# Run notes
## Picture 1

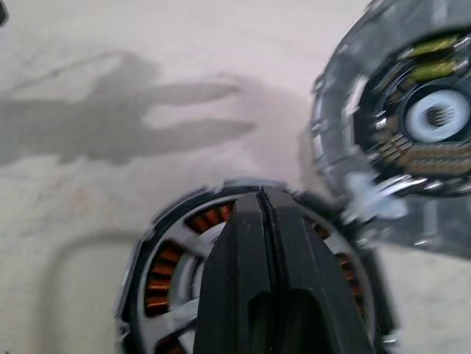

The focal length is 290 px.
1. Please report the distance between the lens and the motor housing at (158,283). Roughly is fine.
0.11 m
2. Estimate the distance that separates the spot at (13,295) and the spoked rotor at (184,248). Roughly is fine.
0.08 m
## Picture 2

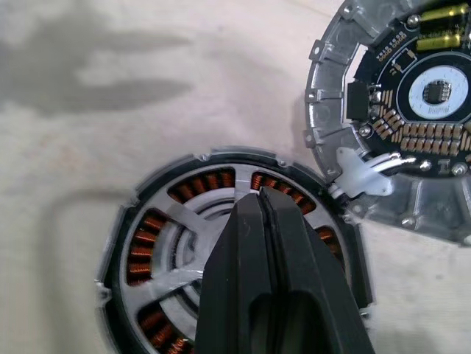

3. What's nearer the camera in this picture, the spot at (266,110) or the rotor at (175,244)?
The rotor at (175,244)
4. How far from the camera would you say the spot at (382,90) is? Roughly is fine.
0.11 m
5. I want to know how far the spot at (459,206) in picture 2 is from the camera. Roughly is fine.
0.09 m
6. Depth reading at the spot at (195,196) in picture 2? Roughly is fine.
0.12 m
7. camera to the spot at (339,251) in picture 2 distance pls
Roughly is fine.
0.11 m
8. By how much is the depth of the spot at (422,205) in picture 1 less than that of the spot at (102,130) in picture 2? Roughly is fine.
0.06 m
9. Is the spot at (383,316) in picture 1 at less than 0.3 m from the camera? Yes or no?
Yes
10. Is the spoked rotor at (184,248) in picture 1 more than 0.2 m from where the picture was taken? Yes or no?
No
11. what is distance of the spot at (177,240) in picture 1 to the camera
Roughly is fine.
0.12 m
